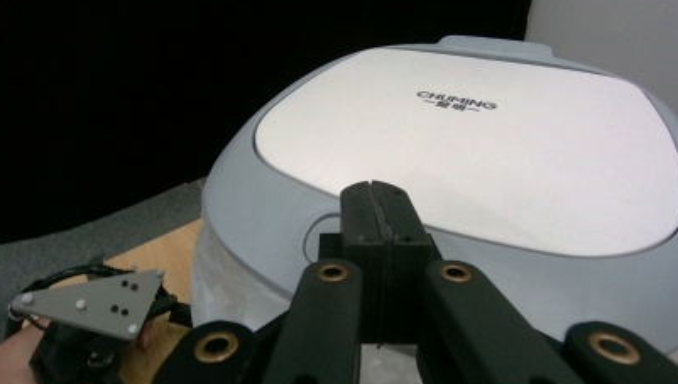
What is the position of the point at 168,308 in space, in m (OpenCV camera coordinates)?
(-0.157, 0.107, 0.336)

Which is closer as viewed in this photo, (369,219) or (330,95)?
(369,219)

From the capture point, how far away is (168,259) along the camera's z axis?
1.487 ft

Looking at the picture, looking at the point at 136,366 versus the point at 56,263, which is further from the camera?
the point at 56,263

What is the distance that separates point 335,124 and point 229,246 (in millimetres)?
73

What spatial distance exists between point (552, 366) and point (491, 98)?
5.84 inches

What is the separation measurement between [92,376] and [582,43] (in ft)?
5.89

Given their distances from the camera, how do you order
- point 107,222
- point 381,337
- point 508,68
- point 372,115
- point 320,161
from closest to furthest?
point 381,337, point 320,161, point 372,115, point 508,68, point 107,222

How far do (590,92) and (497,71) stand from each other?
4.5 cm

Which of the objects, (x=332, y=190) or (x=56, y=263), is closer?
(x=332, y=190)

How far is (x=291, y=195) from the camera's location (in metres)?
0.13

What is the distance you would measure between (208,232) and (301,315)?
105mm

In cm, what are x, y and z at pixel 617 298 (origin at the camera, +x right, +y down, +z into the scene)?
(7.2, 2.8, 9.4)

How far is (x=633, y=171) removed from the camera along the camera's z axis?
0.422 feet

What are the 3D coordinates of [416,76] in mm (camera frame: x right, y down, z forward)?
(42, -62, 197)

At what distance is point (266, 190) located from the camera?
13.8cm

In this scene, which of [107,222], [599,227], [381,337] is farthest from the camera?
[107,222]

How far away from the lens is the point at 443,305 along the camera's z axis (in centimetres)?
6.3

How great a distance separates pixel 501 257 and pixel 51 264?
1.55 metres

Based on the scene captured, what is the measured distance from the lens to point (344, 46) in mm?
1265

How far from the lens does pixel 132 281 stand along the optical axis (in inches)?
10.67

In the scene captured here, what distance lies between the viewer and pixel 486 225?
0.11 m

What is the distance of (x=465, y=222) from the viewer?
112 mm
